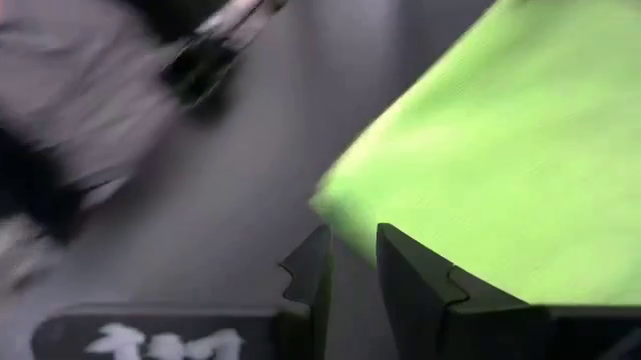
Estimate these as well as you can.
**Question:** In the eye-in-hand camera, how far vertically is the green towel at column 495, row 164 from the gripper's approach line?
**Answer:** 0.003 m up.

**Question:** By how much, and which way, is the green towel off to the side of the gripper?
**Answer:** 0.082 m right.

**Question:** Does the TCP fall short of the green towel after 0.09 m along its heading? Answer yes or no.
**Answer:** No.

